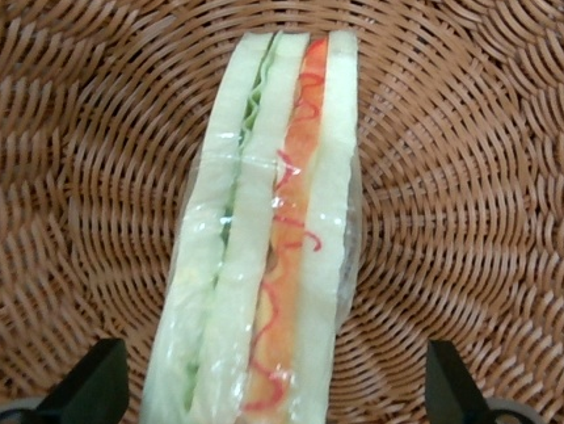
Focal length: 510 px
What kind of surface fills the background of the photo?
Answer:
The background is a brown woven wicker surface.
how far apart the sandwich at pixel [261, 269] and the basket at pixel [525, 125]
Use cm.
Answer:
14 centimetres
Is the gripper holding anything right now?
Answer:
No, the gripper's jaws are apart and not holding anything.
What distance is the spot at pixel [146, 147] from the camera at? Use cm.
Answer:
23 centimetres
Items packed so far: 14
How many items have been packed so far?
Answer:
So far, 14 items have been packed.
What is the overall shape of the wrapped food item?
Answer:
Long and narrow
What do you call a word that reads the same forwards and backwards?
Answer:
A palindrome
